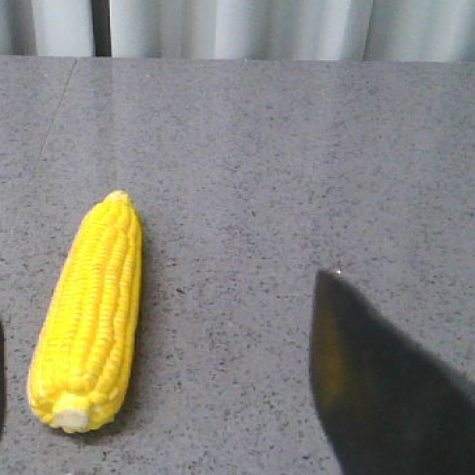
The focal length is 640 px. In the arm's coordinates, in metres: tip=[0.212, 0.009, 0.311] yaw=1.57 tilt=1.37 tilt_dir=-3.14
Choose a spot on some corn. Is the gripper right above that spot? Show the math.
Corn: pixel (79, 376)
Where the gripper would land: below the image
Gap right in the image ≈ -0.045 m
Gap up in the image ≈ 0.124 m
Image right, in the arm's axes = (cos(yaw), sin(yaw)) = (cos(1.57), sin(1.57)) = (0.001, 1.000)
Image up, in the arm's axes = (-sin(yaw), cos(yaw)) = (-1.000, 0.001)
Move = gap right × image right + gap up × image up = -0.045 × (0.001, 1.000) + 0.124 × (-1.000, 0.001) = (-0.124, -0.045) m
Target = tip + move = (0.212, 0.009) + (-0.124, -0.045) = (0.088, -0.036) m
Length of the move = √((-0.124)² + (-0.045)²) = 0.132 m
Lined up (within 0.02 m)? 0.132 ≥ 0.02, so no
